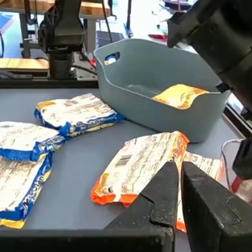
<question>Give the depth of pixel <245, 103> relative to the camera. (in cm) Round it.</question>
<answer>25 centimeters</answer>
<question>distance camera the grey bin located at <144, 108>
(in cm) Round it.</question>
<answer>49 centimeters</answer>
<question>Range to pixel <21, 72> in cm? Round it.</question>
<answer>66 centimeters</answer>
